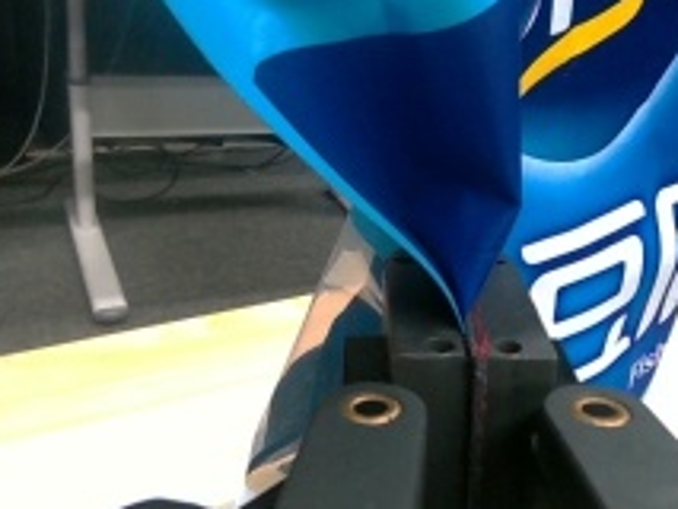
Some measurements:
- measured depth of the spot at x=27, y=119: 5.7 feet
- measured depth of the spot at x=224, y=437: 1.3 feet
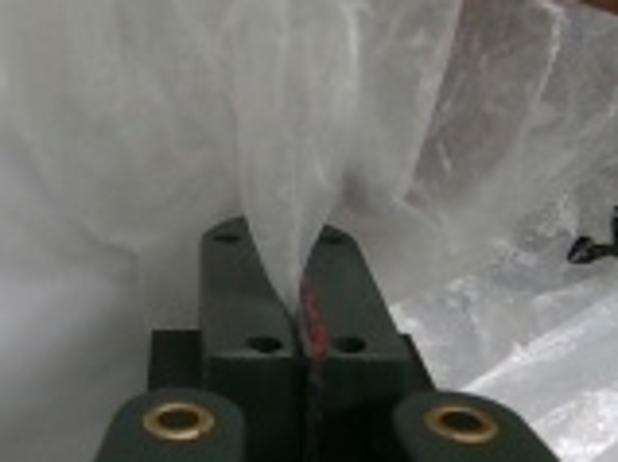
- measured depth of the spot at x=176, y=432: 0.2 feet
- measured depth of the spot at x=75, y=359: 0.3 feet
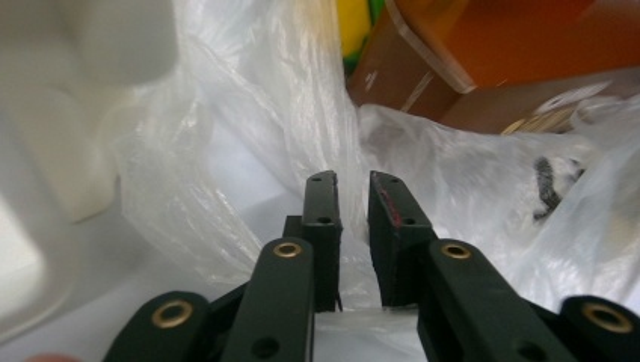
- measured depth of the spot at x=30, y=201: 0.3 feet
- measured depth of the spot at x=130, y=296: 0.3 feet
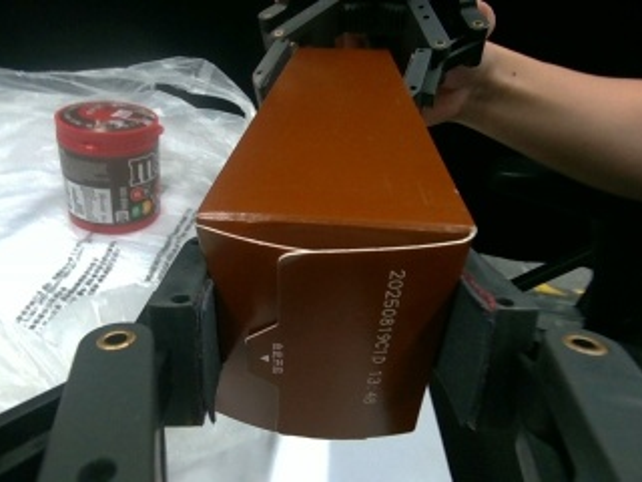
- measured depth of the spot at x=324, y=91: 0.6 feet
- measured depth of the spot at x=77, y=306: 0.6 feet
